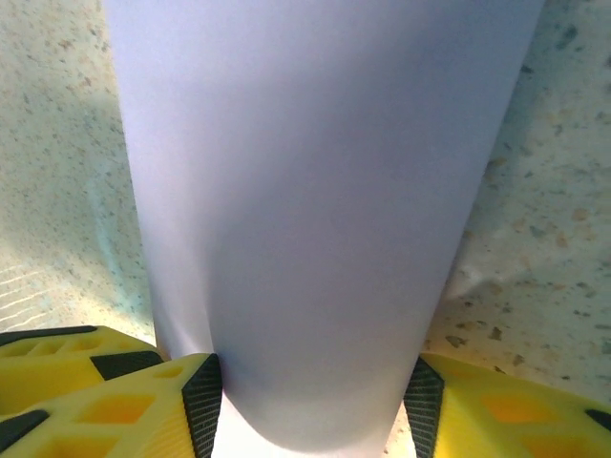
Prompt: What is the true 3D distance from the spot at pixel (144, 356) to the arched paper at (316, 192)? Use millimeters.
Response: 92 mm.

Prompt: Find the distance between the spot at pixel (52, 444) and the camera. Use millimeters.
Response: 56 mm.

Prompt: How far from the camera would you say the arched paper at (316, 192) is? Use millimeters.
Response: 68 mm.

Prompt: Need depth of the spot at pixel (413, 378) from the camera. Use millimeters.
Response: 85 mm.

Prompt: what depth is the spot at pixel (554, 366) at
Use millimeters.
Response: 78 mm.

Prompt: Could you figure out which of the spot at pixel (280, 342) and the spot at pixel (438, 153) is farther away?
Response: The spot at pixel (280, 342).

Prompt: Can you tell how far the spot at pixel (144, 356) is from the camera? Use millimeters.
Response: 123 mm.

